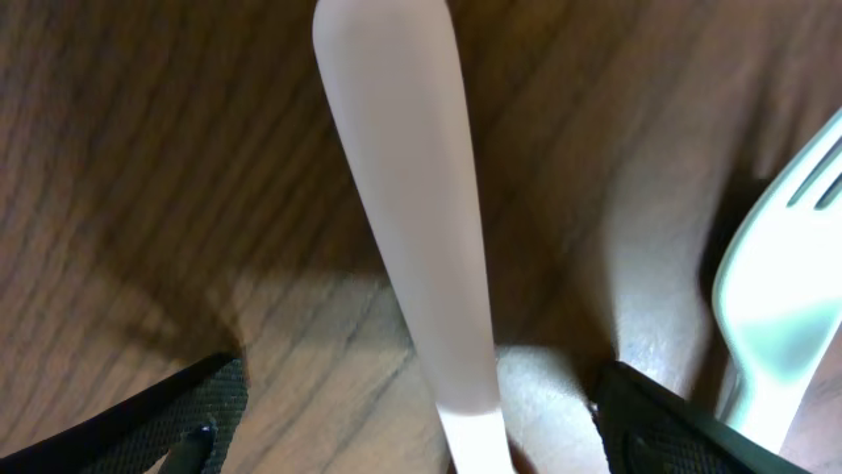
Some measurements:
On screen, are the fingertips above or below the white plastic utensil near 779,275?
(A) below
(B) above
A
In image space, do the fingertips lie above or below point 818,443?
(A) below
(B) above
B
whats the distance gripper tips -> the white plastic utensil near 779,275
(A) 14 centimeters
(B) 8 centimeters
B
